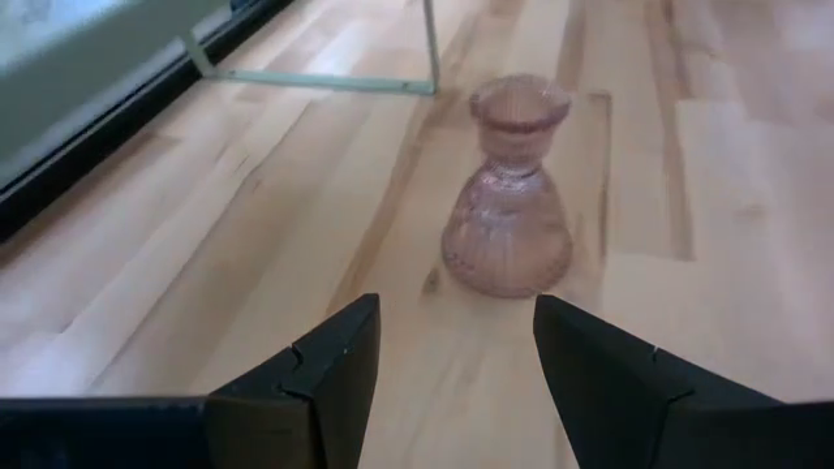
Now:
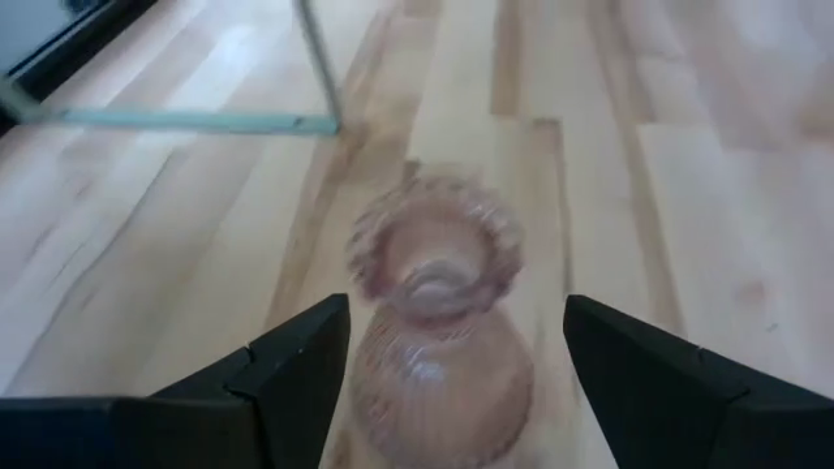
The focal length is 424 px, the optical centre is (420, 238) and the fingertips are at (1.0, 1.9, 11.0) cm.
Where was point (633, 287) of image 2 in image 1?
[655, 201]
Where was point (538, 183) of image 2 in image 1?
[589, 136]
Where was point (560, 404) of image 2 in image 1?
[591, 268]
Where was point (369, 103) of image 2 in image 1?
[459, 75]
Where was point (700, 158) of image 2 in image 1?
[726, 126]
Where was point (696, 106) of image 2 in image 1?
[729, 89]
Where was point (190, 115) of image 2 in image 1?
[324, 78]
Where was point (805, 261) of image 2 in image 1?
[801, 194]
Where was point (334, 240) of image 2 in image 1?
[428, 163]
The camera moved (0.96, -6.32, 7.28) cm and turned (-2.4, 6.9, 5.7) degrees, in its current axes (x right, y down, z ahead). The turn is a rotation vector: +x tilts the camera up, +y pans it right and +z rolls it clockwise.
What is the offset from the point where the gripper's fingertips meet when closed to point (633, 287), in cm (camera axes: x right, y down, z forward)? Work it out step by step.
Same point in image 1: (655, 201)
Lens distortion: small
Corrected for the turn = (655, 201) rotated by (2.4, -6.9, -5.7) degrees = (588, 166)
Shift in y = 166 − 287 = -121 px
Pixels from centre = 166 − 238 = -72 px
Depth = (focal length × move down − pixels from centre × move ahead) ÷ shift = (424 × (-6.32) − (-72) × 7.28) ÷ (-121) = (-2679.68 − (-524.16)) ÷ (-121) = -2155.52 ÷ (-121) = 17.8 cm
Right of the camera = (x − centre x) × depth ÷ focal length = (633 − 420) × 17.8 ÷ 424 = 8.9 cm
Down from the camera = (y − centre y) × depth ÷ focal length = (287 − 238) × 17.8 ÷ 424 = 2.1 cm
From the fingertips = (right, down, depth) − fingertips = (8.9, 2.1, 17.8) − (1.0, 1.9, 11.0) = (7.9, 0.2, 6.8) cm
Between the fingers? no
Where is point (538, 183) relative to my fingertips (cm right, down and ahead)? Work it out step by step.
Same point in image 1: (589, 136)
Lens distortion: small
Corrected for the turn = (589, 136) rotated by (2.4, -6.9, -5.7) degrees = (523, 108)
Shift in y = 108 − 183 = -75 px
Pixels from centre = 108 − 238 = -130 px
Depth = (focal length × move down − pixels from centre × move ahead) ÷ shift = (424 × (-6.32) − (-130) × 7.28) ÷ (-75) = (-2679.68 − (-946.4)) ÷ (-75) = -1733.28 ÷ (-75) = 23.1 cm
Right of the camera = (x − centre x) × depth ÷ focal length = (538 − 420) × 23.1 ÷ 424 = 6.4 cm
Down from the camera = (y − centre y) × depth ÷ focal length = (183 − 238) × 23.1 ÷ 424 = -3.0 cm
From the fingertips = (right, down, depth) − fingertips = (6.4, -3.0, 23.1) − (1.0, 1.9, 11.0) = (5.4, -4.9, 12.1) cm
Between the fingers? no
